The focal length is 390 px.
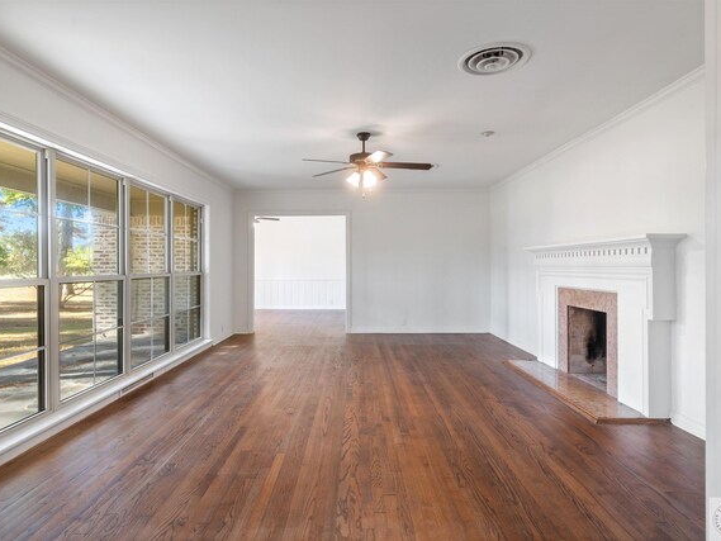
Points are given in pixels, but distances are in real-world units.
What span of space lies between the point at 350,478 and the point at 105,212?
3.20 meters

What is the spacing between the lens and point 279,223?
1093 centimetres

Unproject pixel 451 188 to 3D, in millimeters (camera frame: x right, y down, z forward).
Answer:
(1536, -1391, 6563)

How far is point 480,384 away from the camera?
12.8ft

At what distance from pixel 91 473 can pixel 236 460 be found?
813 mm

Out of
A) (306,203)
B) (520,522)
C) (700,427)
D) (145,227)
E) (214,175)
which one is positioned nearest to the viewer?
(520,522)

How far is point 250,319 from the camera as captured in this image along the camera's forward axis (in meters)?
6.72

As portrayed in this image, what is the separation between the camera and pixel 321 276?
10.8 meters

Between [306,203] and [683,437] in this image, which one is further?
[306,203]

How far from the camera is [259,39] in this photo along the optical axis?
7.32ft

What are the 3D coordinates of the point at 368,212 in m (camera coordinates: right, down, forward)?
(0.13, -1.01, 6.72)

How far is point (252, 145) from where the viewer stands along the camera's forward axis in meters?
4.15

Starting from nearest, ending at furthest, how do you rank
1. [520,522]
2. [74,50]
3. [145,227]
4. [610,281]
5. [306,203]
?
1. [520,522]
2. [74,50]
3. [610,281]
4. [145,227]
5. [306,203]

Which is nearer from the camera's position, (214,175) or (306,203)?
(214,175)

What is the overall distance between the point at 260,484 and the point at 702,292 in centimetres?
311

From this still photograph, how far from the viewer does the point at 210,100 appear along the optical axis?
3.03 metres

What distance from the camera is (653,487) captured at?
2.11 metres

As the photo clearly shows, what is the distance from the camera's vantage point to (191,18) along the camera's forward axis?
203cm

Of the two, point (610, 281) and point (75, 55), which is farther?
point (610, 281)

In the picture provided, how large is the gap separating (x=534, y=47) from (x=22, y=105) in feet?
10.6

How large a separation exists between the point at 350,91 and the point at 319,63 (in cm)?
44

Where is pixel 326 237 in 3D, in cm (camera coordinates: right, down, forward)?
(-98, -93, 1091)

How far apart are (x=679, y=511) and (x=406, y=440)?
4.73 feet
